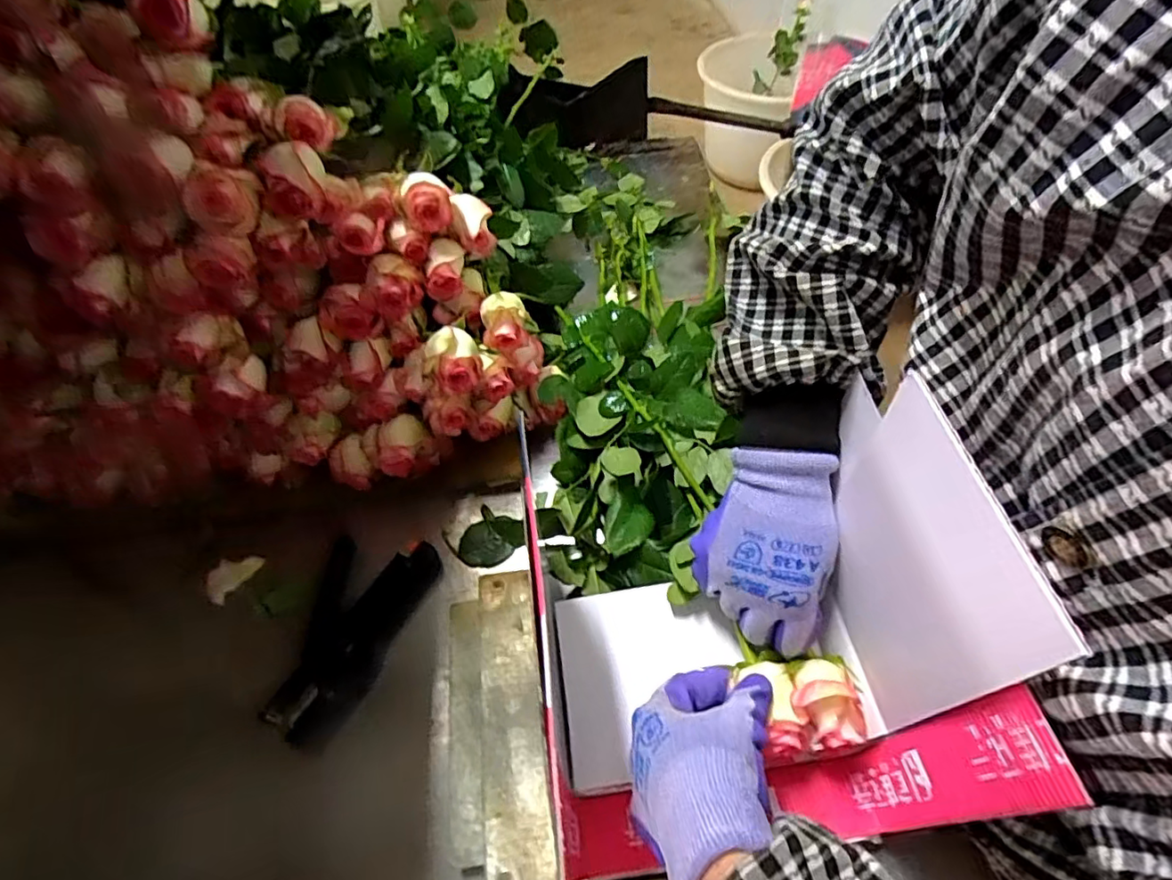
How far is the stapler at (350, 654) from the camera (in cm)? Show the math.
Edge pixels: (424, 540), (295, 748)
Physical size ≈ 20.6 cm
Size in the image = √((424 - 295)² + (748 - 540)²) = 245 px
Focal length ≈ 570 px
Depth = focal length × physical size / size in the image = 570 × 20.6 / 245 = 47.9 cm
